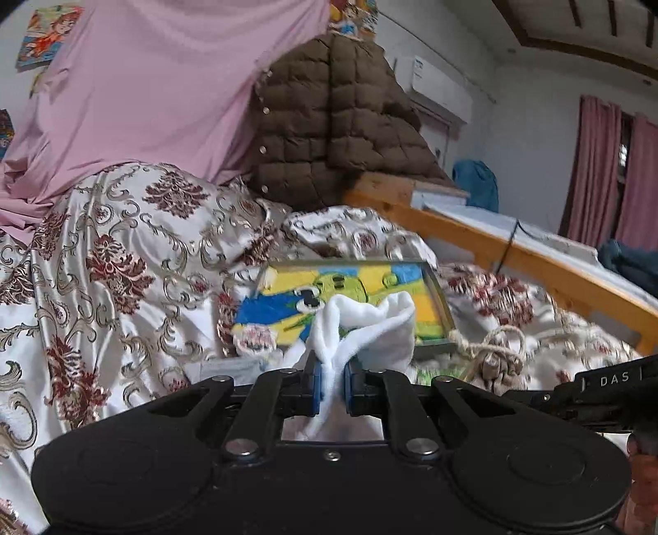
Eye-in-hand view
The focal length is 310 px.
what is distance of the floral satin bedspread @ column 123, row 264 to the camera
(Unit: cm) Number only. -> 49.8
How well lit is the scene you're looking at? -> Fairly well, with soft indoor light.
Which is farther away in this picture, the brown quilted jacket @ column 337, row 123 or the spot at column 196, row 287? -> brown quilted jacket @ column 337, row 123
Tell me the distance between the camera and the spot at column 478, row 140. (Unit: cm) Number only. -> 247.7
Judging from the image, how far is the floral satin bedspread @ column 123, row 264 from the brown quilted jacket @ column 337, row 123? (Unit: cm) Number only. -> 72.0
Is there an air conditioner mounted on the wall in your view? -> Yes, there is.
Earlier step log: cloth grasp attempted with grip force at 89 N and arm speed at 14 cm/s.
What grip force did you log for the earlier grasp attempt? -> 89 N
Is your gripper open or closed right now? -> Closed, on a white cloth.
